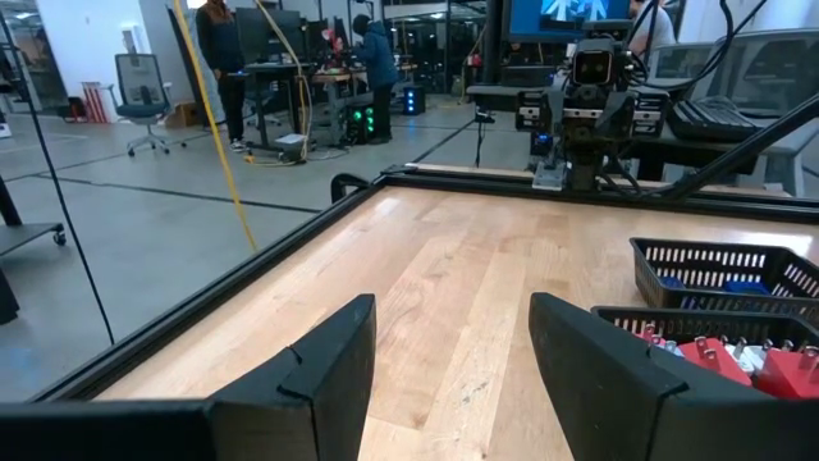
Q1. Quick check: fingertips to the black tray @ (707, 264), along the approach axis, how far, in centimeters? Use a full sentence.
A1. The approach depth from the fingertips to the black tray @ (707, 264) is about 30.6 cm.

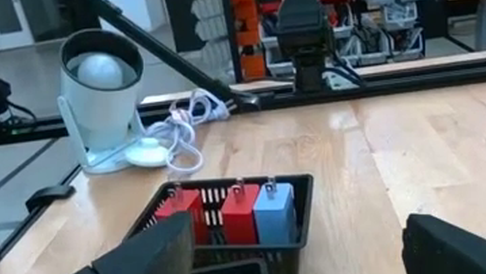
Q2. Quick check: fingertips to the red block @ (238, 213), along the approach axis, how far, in centimeters? Use a full sentence.
A2. The approach depth from the fingertips to the red block @ (238, 213) is about 23.5 cm.

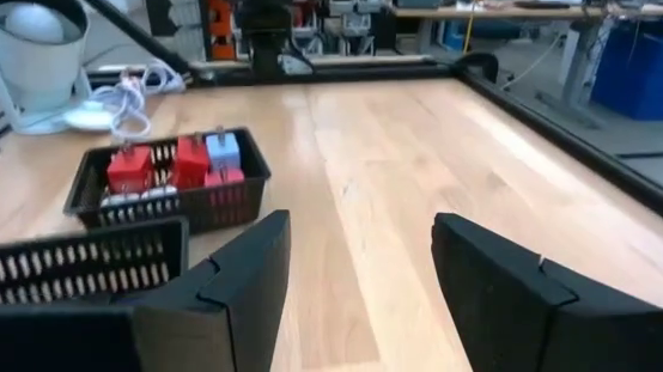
Q3. Quick check: fingertips to the light blue block @ (223, 150), along the approach axis, how far, in centimeters? Use a full sentence.
A3. The approach depth from the fingertips to the light blue block @ (223, 150) is about 23.5 cm.

